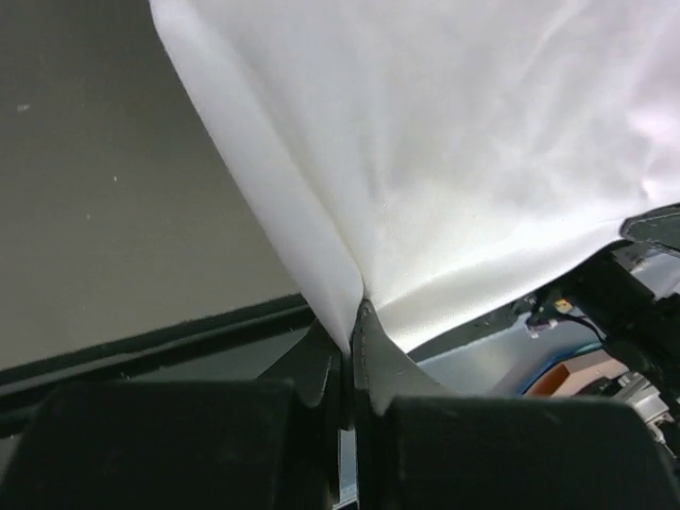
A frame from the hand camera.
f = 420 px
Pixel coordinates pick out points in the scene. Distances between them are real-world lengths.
The vector from the spot at pixel (175,346) to the spot at pixel (401,21) has a length of 0.23 metres.
The spot at pixel (504,45) has a depth from the camera of 0.18 metres.
The camera's distance to the spot at pixel (554,295) comes out to 0.45 metres.
The spot at pixel (339,80) appears at a camera distance of 0.16 metres.
